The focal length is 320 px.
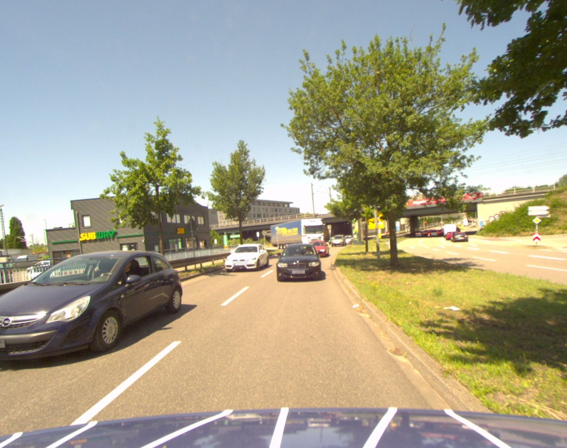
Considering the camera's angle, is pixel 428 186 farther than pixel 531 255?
No

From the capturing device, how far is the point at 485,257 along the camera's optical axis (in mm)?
19632

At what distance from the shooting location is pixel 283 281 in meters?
12.7

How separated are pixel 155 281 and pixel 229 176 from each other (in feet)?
66.0

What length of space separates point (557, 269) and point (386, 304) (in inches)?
422

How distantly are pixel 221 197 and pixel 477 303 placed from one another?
1978cm

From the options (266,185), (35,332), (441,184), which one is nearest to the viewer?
(35,332)

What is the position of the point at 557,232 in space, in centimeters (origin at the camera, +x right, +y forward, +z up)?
(3604, 4200, -119)

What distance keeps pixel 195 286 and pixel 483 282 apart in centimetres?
991

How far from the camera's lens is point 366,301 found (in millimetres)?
7302

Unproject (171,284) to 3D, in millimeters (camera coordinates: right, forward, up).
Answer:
(-2496, 7012, -1347)

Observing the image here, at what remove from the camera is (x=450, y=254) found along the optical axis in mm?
23165

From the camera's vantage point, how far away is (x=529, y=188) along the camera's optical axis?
178ft

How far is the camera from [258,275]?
1565cm

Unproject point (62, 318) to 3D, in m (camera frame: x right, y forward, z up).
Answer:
(-2.93, 4.16, -1.26)

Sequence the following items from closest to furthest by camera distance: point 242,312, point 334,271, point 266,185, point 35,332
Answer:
point 35,332, point 242,312, point 334,271, point 266,185

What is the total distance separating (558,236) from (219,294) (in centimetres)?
4387

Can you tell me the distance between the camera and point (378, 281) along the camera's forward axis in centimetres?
1072

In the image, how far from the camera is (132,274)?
6226mm

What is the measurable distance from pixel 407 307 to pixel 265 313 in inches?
123

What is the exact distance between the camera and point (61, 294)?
4735mm

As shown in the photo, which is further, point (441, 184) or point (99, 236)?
point (99, 236)

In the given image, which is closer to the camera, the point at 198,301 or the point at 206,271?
the point at 198,301
